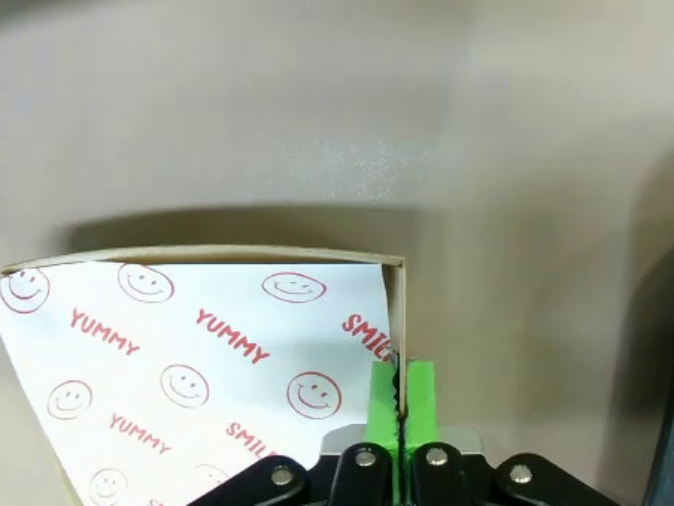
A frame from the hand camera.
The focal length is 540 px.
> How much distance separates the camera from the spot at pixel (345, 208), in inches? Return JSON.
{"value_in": 5.9}
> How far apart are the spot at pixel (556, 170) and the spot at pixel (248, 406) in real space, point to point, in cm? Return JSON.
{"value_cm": 11.9}
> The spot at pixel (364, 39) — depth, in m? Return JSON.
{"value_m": 0.136}
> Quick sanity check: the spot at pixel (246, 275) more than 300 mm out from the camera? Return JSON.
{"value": false}
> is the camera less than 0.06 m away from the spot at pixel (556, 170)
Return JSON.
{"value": false}
